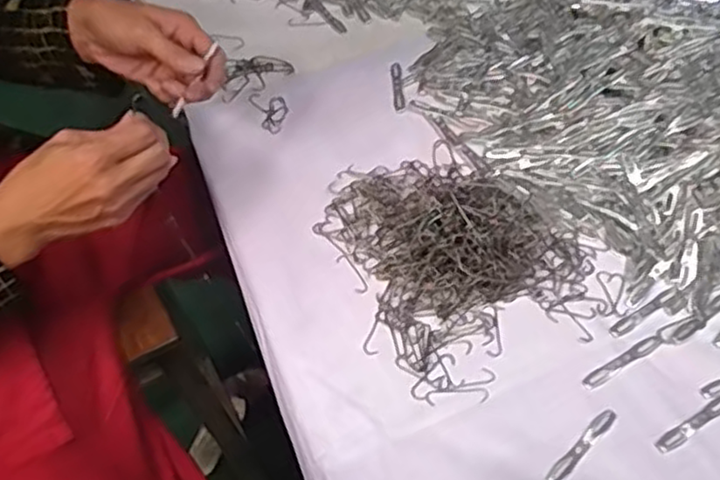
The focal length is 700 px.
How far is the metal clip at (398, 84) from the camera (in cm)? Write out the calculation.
Edges: (395, 63), (400, 111)
Actual size ≈ 4.9 cm
Size in the image = sqrt((400 - 395)^2 + (111 - 63)^2) = 48 px
Depth = focal length * actual size / size in the image = 700 * 4.9 / 48 = 71.5 cm
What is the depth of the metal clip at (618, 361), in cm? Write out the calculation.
Edges: (583, 385), (661, 336)
Actual size ≈ 6.8 cm
Size in the image = sqrt((661 - 583)^2 + (385 - 336)^2) = 92 px
Depth = focal length * actual size / size in the image = 700 * 6.8 / 92 = 51.7 cm
